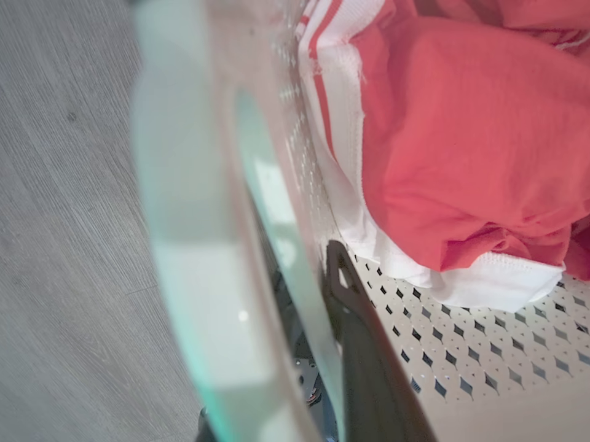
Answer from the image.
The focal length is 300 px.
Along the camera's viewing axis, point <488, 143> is 0.12 metres out.
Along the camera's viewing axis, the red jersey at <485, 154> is 0.12 metres out.
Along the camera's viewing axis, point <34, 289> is 0.44 metres out.
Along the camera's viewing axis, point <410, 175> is 0.13 metres out.
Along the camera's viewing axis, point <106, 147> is 0.36 metres out.
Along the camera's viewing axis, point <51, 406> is 0.53 metres out.
